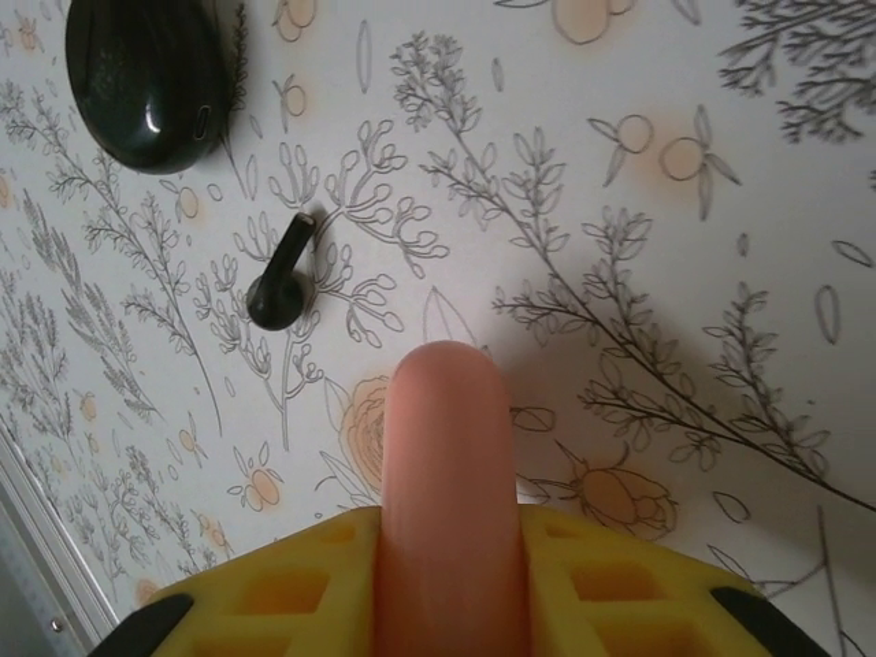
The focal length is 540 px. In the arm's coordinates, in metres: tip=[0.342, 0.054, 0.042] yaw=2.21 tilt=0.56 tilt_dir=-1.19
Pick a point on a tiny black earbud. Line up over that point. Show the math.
Tiny black earbud: at (275, 297)
Where the gripper would land: (521, 450)
Gap right in the picture ~ -0.062 m
Gap up in the picture ~ 0.030 m
Picture right, in the arm's axes = (cos(yaw), sin(yaw)) = (cos(2.21), sin(2.21)) = (-0.597, 0.803)
Picture up, in the arm's axes = (-sin(yaw), cos(yaw)) = (-0.803, -0.597)
Move = gap right * picture right + gap up * picture up = -0.062 * (-0.597, 0.803) + 0.030 * (-0.803, -0.597) = (0.013, -0.068) m
Target = tip + move = (0.342, 0.054) + (0.013, -0.068) = (0.355, -0.014) m
Length of the move = sqrt(0.013**2 + (-0.068)**2) = 0.069 m
Lined up to begin with (within 0.02 m)? 0.069 >= 0.02, so no
